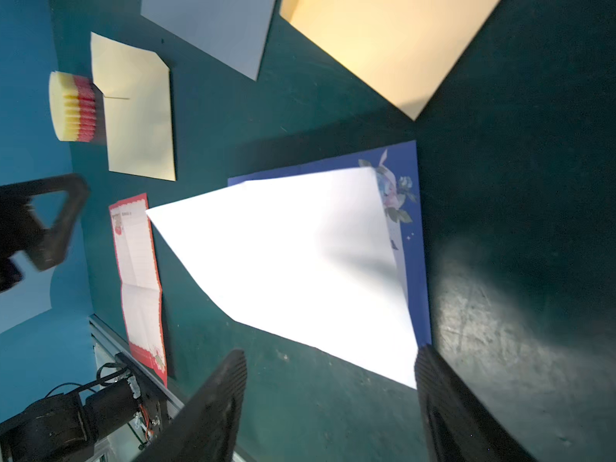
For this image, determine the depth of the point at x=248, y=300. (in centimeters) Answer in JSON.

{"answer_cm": 22.3}

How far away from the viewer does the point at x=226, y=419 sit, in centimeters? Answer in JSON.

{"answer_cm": 8.1}

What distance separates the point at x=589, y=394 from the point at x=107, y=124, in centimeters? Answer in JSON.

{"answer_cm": 54.7}

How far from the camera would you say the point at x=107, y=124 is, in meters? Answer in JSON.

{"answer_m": 0.395}

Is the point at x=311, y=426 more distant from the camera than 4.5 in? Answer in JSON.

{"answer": true}

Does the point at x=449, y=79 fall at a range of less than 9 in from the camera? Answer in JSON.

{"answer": true}

